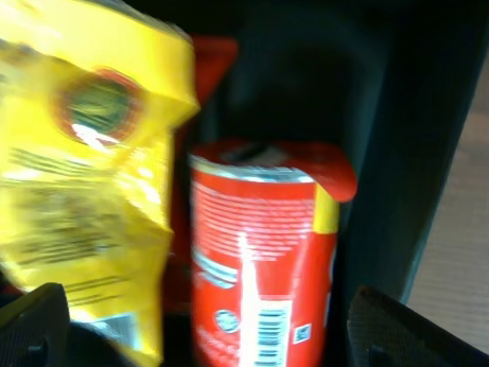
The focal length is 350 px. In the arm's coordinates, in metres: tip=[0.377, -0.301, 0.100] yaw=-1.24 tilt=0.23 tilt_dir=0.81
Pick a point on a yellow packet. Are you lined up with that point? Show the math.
Yellow packet: pixel (73, 68)
Going straight down, the gripper lands at: (214, 239)
Gap right in the image: about -0.043 m
Gap up in the image: about 0.063 m
Image right, in the arm's axes = (cos(yaw), sin(yaw)) = (cos(-1.24), sin(-1.24)) = (0.325, -0.946)
Image up, in the arm's axes = (-sin(yaw), cos(yaw)) = (0.946, 0.325)
Move = gap right * image right + gap up * image up = -0.043 * (0.325, -0.946) + 0.063 * (0.946, 0.325) = (0.046, 0.061) m
Target = tip + move = (0.377, -0.301) + (0.046, 0.061) = (0.423, -0.240) m
Length of the move = sqrt(0.046^2 + 0.061^2) = 0.076 m
Lined up (within 0.02 m)? 0.076 >= 0.02, so no
